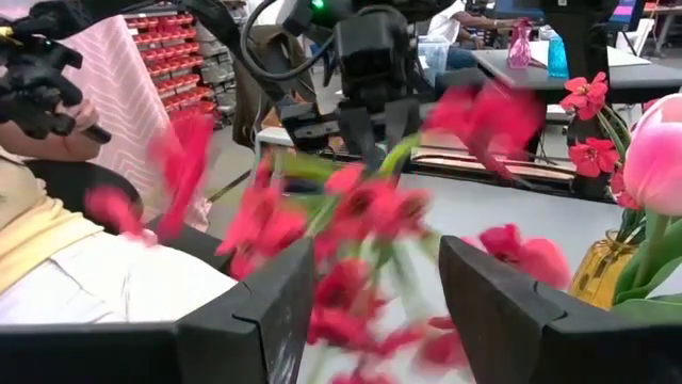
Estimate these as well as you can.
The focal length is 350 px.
For someone standing in front of the camera and facing it, is the green stem at pixel 600,116 to their right or left?
1: right
2: left

2

Is more or less of the green stem at pixel 600,116 found on the photo's left half than on its right half?
1: more
2: less

2

